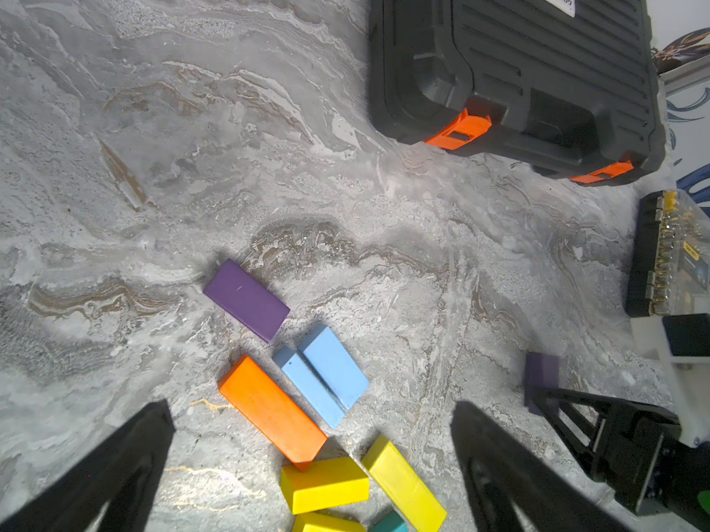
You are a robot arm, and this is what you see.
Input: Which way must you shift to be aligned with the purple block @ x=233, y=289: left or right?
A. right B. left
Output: B
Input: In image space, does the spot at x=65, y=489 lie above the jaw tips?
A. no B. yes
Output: A
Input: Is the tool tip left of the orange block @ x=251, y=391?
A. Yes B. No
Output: B
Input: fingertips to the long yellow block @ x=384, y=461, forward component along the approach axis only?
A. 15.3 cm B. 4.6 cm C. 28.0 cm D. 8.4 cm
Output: D
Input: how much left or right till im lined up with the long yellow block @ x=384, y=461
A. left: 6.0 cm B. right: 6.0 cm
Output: B
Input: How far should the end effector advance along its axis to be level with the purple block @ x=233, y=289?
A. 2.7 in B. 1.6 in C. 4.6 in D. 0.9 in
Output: C
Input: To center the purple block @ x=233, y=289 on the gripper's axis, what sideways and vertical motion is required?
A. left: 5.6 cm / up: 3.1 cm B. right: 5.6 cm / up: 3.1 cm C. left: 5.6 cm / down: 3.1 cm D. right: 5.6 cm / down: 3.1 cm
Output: C
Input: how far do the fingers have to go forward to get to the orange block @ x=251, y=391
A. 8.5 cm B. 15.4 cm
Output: A
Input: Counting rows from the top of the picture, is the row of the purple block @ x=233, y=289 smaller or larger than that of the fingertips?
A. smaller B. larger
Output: A
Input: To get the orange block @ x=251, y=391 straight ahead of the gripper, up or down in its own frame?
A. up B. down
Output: B
